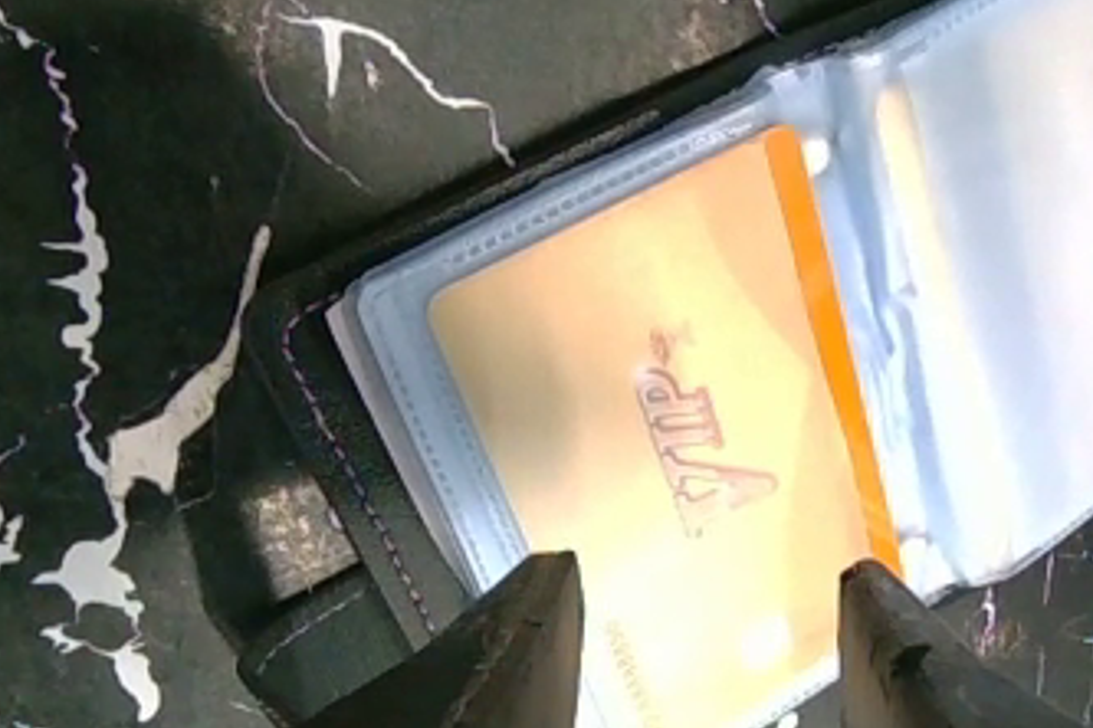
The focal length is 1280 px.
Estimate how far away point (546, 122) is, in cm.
16.1
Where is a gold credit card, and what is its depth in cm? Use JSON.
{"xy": [638, 359], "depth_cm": 16.6}
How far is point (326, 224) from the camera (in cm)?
15.1
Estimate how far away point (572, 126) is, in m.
0.163
